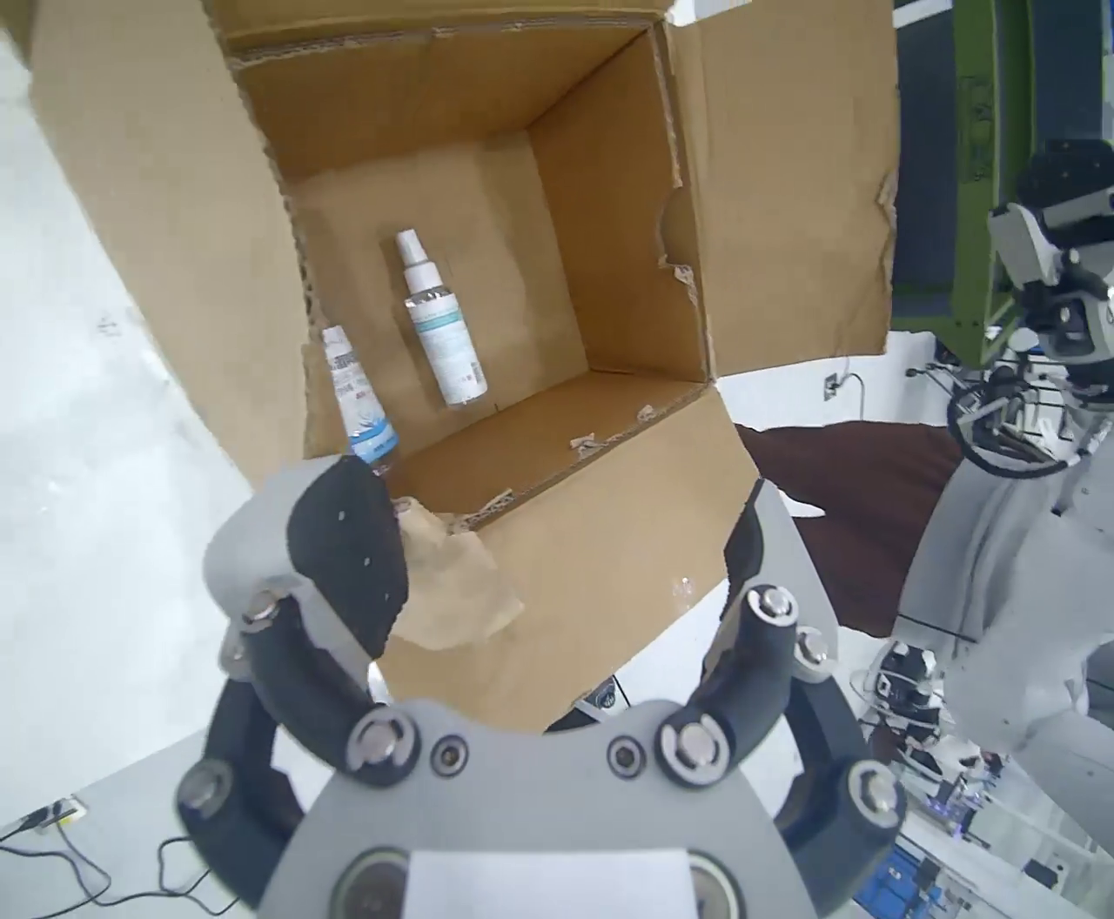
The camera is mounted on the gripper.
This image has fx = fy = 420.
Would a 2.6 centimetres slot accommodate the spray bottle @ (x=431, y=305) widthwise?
No
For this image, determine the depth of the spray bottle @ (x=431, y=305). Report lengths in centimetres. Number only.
31.1
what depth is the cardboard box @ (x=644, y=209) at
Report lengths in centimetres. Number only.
29.6
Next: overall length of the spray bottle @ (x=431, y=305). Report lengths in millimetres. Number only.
134
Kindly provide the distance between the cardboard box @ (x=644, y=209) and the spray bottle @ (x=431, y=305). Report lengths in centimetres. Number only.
17.1
